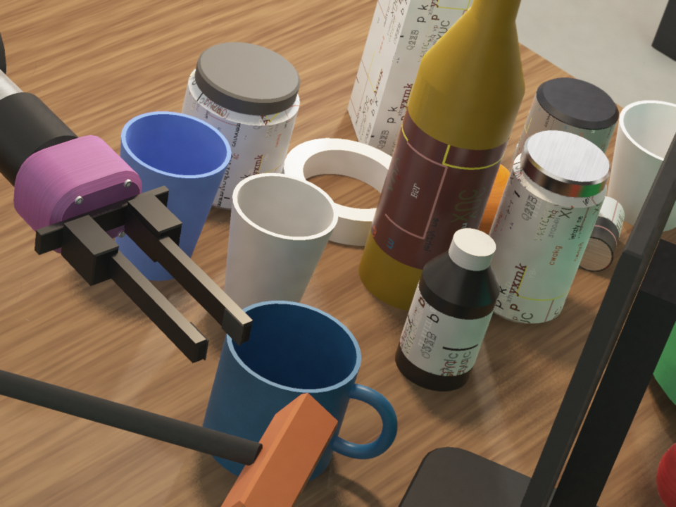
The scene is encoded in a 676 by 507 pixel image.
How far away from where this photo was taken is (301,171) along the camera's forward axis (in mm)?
1574

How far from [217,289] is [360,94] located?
542mm

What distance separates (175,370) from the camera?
1.40 m

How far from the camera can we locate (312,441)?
998 millimetres

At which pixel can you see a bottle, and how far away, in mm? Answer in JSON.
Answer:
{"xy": [450, 314], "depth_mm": 1401}

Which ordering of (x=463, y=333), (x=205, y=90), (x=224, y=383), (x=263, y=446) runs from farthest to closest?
1. (x=205, y=90)
2. (x=463, y=333)
3. (x=224, y=383)
4. (x=263, y=446)

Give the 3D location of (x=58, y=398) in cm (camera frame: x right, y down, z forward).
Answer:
(-13.8, 7.1, 100.4)

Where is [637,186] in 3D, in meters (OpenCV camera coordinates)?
(0.240, -0.054, 1.637)

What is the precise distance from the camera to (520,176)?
1.47 meters

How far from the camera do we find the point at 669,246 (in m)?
1.15

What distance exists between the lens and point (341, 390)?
1.30 m

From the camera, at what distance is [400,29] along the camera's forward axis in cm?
158.1

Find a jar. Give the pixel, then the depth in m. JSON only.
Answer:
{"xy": [546, 223], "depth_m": 1.464}

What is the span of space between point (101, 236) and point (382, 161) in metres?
0.48

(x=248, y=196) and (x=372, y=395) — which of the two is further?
(x=248, y=196)

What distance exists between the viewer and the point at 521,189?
146.4 cm

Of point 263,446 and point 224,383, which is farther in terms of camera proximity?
point 224,383

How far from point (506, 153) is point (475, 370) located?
29.0 cm

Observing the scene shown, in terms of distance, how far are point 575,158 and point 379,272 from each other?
0.17 m
